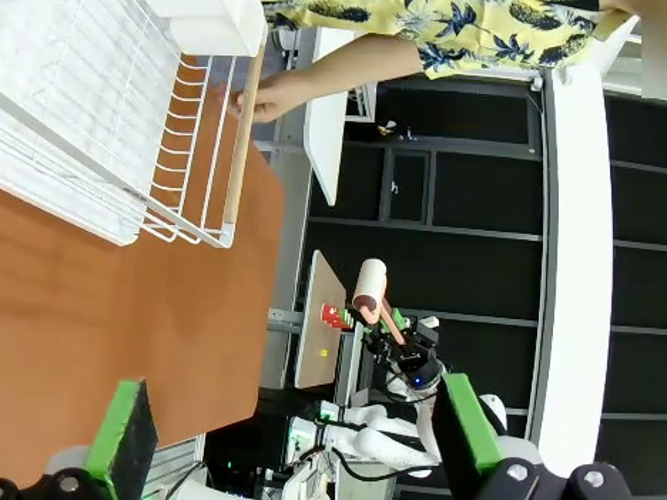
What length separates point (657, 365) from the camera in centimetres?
343.8

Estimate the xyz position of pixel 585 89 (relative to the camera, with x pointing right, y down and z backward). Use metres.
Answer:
(2.081, -1.299, -3.760)

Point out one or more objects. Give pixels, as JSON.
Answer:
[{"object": "roller", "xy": [372, 289]}]

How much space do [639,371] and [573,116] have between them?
2054 mm

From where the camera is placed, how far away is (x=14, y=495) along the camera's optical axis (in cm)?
8.6

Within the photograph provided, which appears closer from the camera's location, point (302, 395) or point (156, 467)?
point (156, 467)

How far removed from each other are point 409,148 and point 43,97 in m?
3.892

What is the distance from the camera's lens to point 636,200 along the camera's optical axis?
12.034ft

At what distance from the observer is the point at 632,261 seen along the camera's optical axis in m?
3.597

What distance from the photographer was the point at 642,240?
361.5 cm

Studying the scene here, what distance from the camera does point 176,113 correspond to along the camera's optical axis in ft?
2.266

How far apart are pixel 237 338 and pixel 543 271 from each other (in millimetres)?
3236

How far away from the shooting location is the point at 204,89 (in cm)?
71.0

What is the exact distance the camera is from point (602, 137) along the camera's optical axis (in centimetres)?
369.9

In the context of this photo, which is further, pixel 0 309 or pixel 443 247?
pixel 443 247

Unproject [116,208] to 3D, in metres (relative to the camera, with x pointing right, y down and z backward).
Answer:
(-0.249, -0.048, -0.558)

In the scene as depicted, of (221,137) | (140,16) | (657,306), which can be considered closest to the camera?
(140,16)

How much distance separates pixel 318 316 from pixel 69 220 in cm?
178.1
